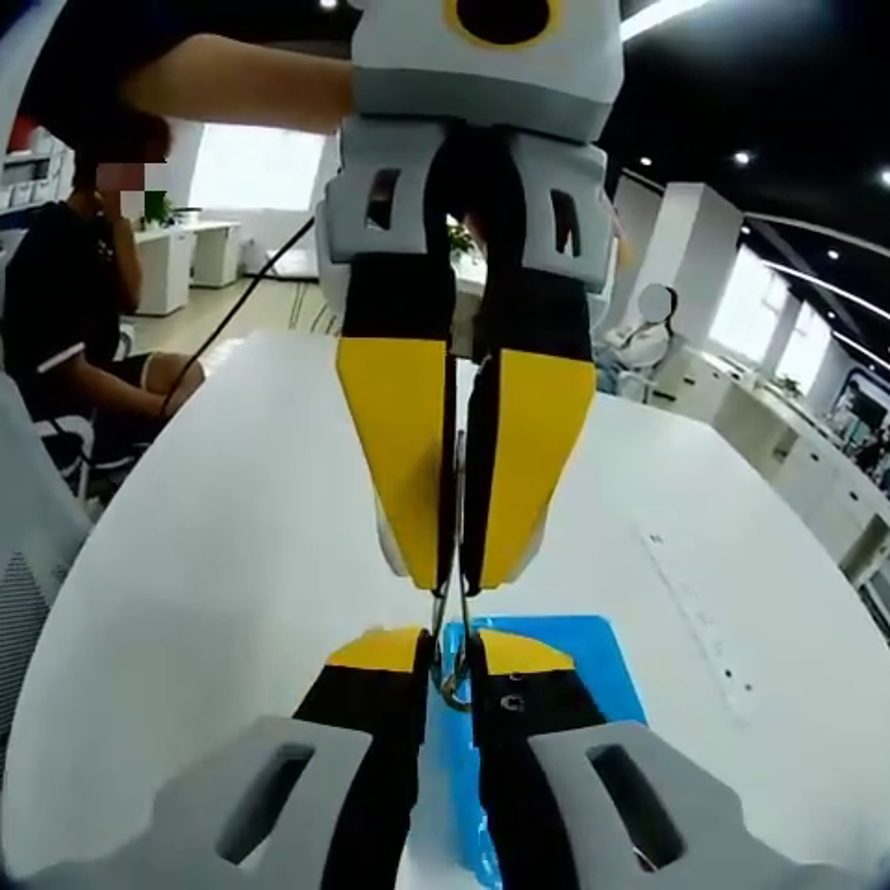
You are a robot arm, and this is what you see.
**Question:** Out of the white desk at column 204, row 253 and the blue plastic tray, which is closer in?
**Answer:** the blue plastic tray

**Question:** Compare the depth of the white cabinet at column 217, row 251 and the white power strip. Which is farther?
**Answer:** the white cabinet

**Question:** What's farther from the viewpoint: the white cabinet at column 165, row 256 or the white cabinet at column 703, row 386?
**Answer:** the white cabinet at column 703, row 386

